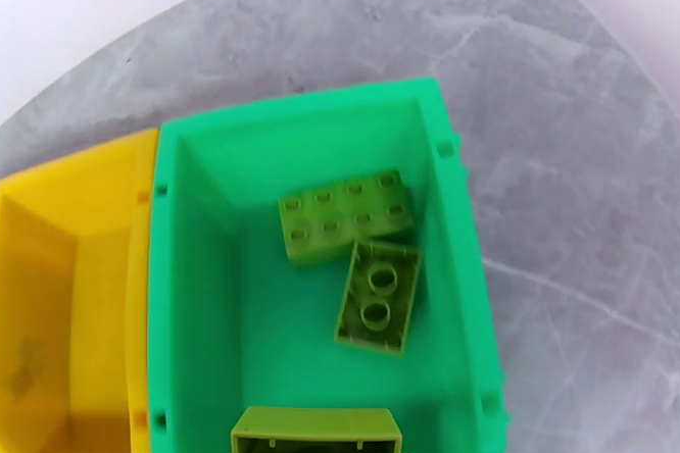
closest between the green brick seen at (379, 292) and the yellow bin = green brick
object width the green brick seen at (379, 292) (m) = 0.031
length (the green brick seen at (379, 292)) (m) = 0.047
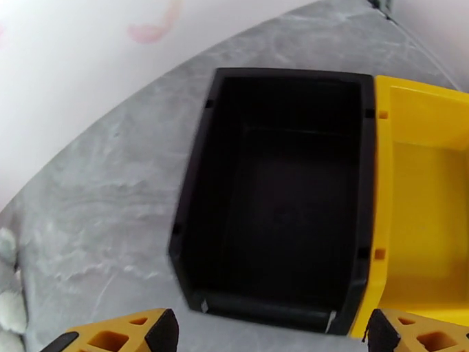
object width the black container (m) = 0.116
